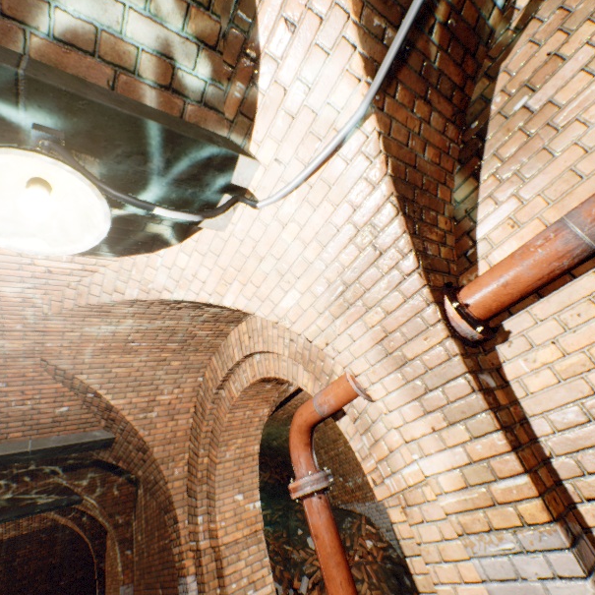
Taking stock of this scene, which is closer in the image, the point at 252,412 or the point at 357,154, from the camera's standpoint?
the point at 357,154

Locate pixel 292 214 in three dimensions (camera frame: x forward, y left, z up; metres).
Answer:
(1.93, 0.03, 0.51)

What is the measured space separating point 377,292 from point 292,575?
8405mm

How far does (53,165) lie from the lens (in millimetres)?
1042

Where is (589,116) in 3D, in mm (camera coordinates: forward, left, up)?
(1499, -1376, 853)

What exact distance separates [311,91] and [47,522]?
15057mm

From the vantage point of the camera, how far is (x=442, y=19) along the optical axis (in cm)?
164

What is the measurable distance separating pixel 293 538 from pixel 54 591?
27.8ft

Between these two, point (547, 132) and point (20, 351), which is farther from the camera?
point (20, 351)

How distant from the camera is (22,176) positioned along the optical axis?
3.84 feet

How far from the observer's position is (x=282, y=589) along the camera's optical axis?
6.61m

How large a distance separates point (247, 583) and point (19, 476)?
5.58 m

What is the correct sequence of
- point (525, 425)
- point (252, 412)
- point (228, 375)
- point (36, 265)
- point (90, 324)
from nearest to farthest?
point (525, 425), point (36, 265), point (90, 324), point (228, 375), point (252, 412)

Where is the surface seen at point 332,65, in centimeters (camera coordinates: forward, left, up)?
(147, -17, 109)

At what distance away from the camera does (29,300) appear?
272 cm

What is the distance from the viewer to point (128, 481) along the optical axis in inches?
314

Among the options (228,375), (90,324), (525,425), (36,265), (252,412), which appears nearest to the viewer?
(525,425)

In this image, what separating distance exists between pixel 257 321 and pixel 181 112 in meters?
2.30

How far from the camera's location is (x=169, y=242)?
2.32 m

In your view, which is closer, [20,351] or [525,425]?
[525,425]

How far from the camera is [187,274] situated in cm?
249

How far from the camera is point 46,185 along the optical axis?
120 centimetres

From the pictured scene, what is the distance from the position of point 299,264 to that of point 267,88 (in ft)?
3.24
